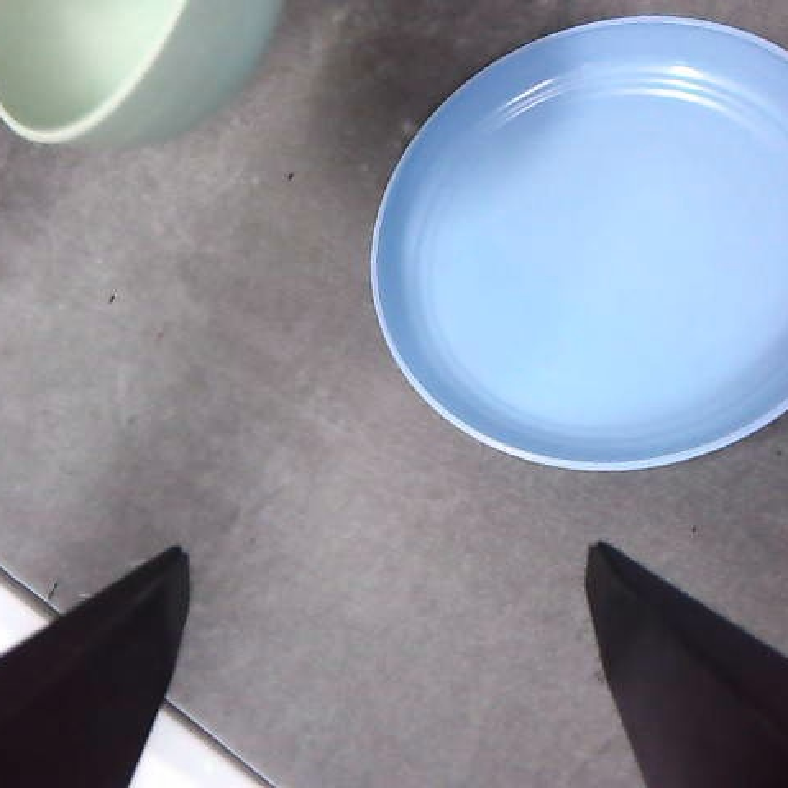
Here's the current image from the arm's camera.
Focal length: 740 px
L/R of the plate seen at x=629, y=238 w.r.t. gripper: right
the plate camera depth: 32cm
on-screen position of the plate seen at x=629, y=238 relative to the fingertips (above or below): above
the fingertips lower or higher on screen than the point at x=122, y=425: lower
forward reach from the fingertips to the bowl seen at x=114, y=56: 22cm
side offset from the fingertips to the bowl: 11cm to the left
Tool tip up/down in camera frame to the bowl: up
